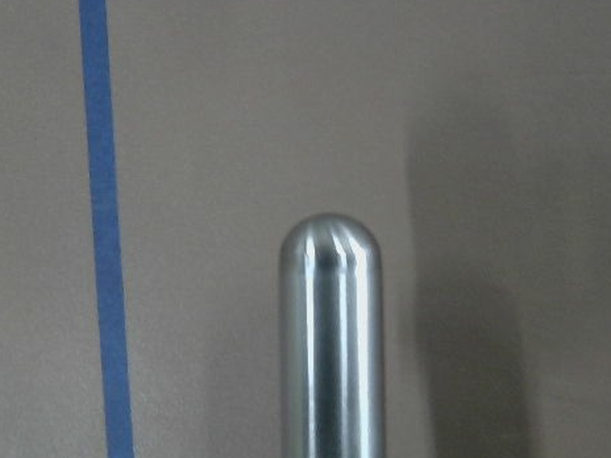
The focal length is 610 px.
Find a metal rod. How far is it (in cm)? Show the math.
Position in the image: (332, 346)
Opposite edges: (282, 352), (382, 351)
Size in pixels = √((382 − 282)² + (352 − 351)²) = 100 px
True size ≈ 2.5 cm
Distance from the camera = focal length × true size ÷ size in pixels = 610 × 2.5 ÷ 100 = 15.2 cm
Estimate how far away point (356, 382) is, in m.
0.145
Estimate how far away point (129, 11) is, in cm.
20.0
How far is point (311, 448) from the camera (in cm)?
14.2
